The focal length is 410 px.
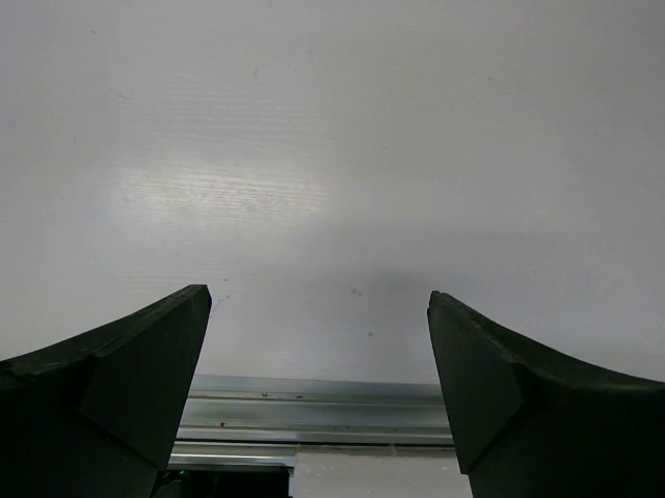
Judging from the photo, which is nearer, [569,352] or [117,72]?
[117,72]

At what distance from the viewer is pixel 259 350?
1.211 ft

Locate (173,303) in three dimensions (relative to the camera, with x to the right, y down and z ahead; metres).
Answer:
(-0.048, 0.015, 0.122)

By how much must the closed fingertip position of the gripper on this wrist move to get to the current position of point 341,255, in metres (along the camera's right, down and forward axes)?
(0.014, -0.014, 0.216)

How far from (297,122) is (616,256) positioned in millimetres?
316

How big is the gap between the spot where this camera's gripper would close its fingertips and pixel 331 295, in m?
0.219

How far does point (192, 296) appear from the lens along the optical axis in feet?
0.444

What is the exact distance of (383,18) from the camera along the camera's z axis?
352 mm

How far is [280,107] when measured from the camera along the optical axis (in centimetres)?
35.5

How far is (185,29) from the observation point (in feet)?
1.142

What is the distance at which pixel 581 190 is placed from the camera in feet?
1.207

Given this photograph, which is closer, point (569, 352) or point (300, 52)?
point (300, 52)

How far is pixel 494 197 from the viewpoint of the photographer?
0.366 meters

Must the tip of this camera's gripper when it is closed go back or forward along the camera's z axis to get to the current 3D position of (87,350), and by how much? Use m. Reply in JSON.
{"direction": "back", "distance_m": 0.064}

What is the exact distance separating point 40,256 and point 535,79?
46.7 centimetres

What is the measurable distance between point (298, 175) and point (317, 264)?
8.0 cm

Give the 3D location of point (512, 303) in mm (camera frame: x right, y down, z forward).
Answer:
(166, 47, 373)

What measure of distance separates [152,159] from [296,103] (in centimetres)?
13.5

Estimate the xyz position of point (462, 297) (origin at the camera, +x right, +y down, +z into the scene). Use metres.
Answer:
(0.119, 0.040, 0.372)

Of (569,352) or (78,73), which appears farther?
(569,352)

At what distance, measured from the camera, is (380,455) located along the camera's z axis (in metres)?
0.377

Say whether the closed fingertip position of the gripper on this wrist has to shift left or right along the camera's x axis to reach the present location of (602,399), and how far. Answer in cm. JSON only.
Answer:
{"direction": "right", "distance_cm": 4.2}

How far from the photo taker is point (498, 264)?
0.370m

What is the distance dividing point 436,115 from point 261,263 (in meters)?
0.203

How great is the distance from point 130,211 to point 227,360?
15.8cm
